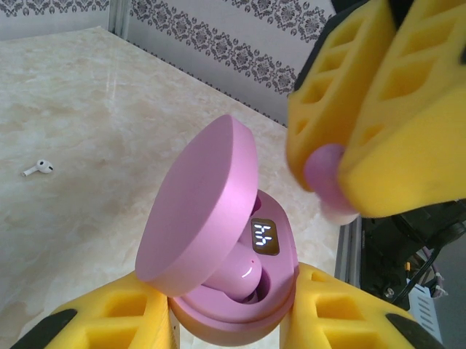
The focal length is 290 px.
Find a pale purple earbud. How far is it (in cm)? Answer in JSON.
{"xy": [244, 273], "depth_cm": 7.3}
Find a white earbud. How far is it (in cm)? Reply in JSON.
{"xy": [38, 169], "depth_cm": 34.7}
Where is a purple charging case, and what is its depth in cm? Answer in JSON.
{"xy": [240, 320], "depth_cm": 6.8}
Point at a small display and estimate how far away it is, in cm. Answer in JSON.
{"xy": [263, 236], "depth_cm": 9.1}
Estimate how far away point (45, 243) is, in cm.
29.4
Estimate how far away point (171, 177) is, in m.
0.096
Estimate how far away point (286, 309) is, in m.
0.073
